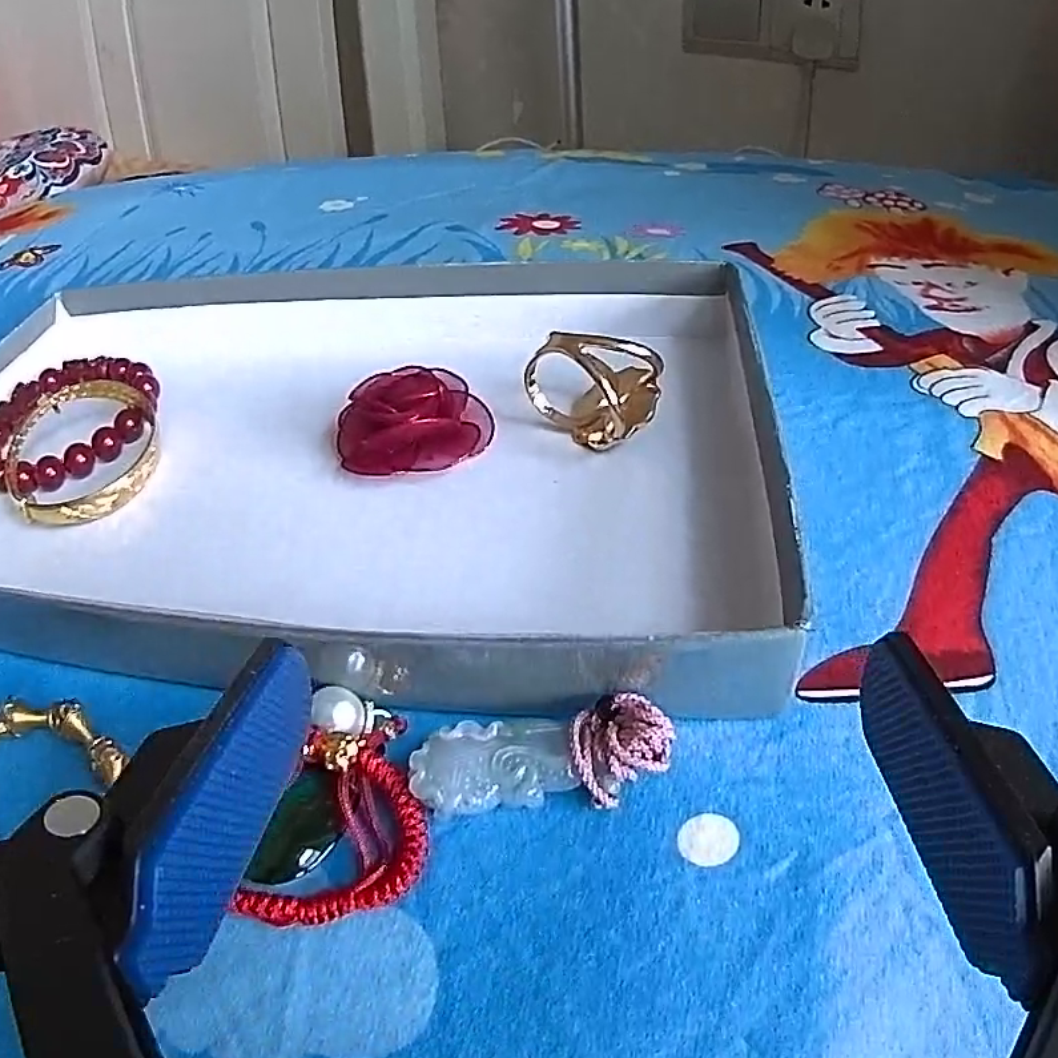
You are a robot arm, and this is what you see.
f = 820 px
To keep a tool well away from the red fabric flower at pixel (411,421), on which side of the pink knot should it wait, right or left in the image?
Right.
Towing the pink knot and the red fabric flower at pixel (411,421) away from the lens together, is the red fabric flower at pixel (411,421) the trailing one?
No.
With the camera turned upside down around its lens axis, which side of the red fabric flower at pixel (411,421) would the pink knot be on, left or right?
Left.
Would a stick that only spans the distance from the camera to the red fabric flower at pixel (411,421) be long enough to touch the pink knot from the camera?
Yes.
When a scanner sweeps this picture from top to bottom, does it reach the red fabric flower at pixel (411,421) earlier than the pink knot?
Yes.
